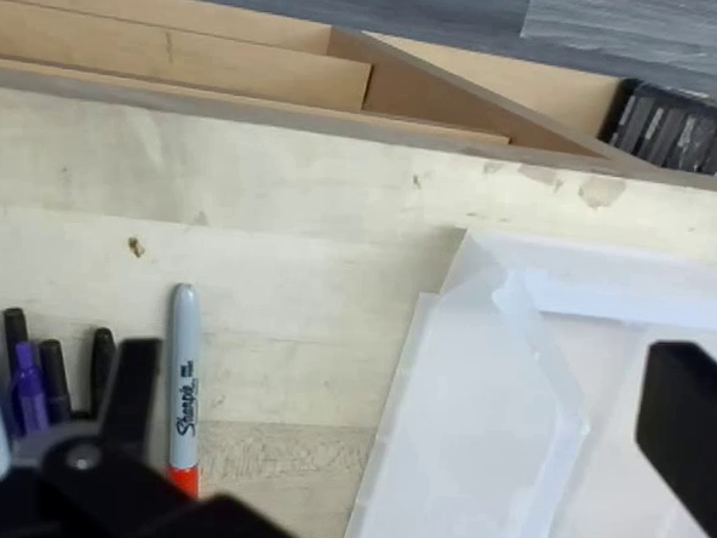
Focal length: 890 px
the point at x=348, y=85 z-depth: 1061 mm.
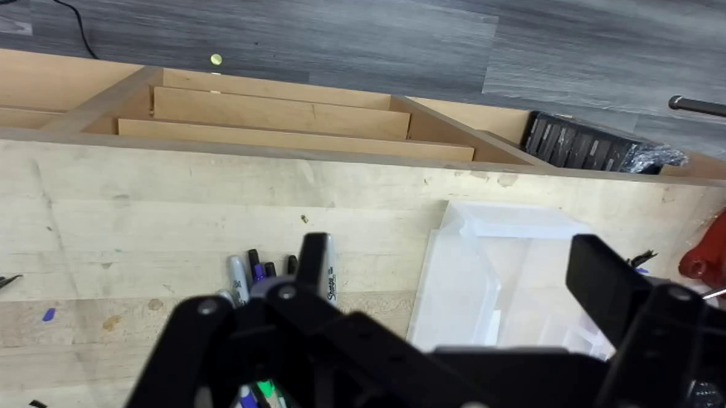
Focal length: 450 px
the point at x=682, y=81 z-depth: 1687 mm.
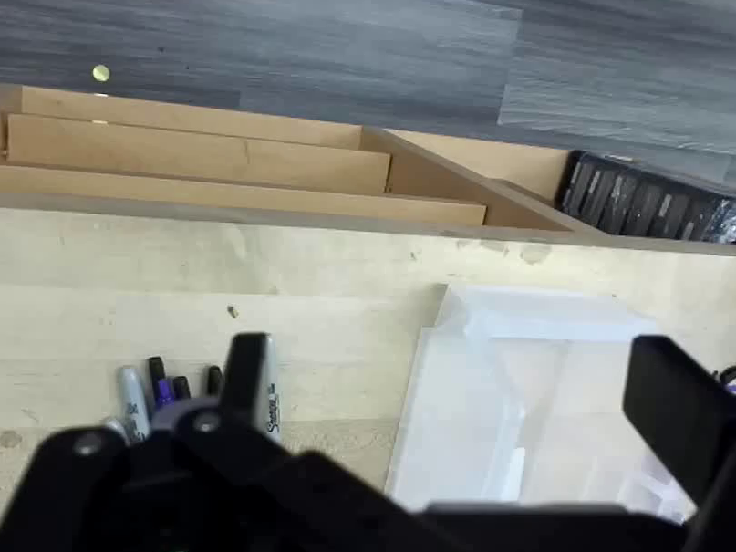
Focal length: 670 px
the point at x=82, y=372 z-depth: 390 mm.
